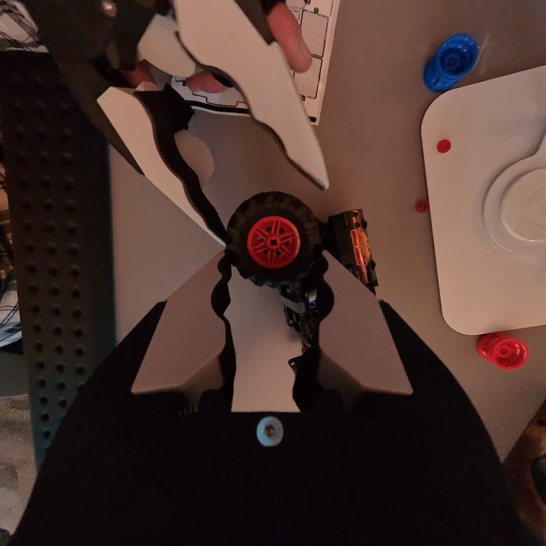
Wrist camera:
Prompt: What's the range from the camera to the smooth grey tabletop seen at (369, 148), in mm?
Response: Roughly 214 mm from the viewpoint.

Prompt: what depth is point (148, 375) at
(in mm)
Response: The depth is 64 mm.

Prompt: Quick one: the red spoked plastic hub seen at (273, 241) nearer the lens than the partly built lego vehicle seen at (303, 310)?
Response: Yes.

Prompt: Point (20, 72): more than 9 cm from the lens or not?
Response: Yes.

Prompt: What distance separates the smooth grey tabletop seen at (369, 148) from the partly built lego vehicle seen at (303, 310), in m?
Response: Approximately 0.165 m.

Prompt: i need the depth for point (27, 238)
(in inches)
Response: I'd say 9.1 in.

